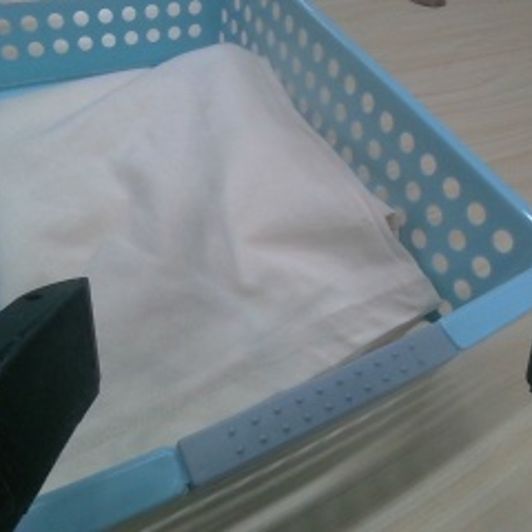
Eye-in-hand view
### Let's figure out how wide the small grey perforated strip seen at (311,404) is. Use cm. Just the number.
1.0

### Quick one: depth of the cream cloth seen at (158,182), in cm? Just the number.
21.4

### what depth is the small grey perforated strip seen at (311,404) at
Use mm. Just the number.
117

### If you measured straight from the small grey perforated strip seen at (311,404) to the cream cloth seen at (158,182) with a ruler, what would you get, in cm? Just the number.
13.4

